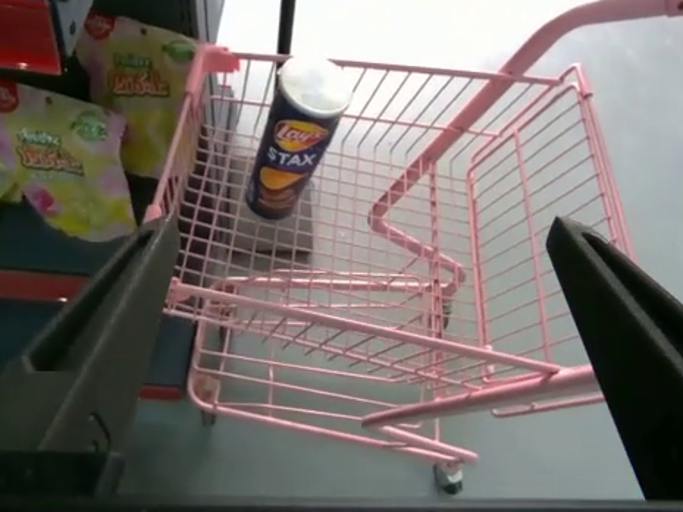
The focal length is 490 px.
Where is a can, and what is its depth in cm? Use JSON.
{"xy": [315, 93], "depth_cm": 43.6}
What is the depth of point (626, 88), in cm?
184.7
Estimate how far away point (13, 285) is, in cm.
62.9
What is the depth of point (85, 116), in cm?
51.3
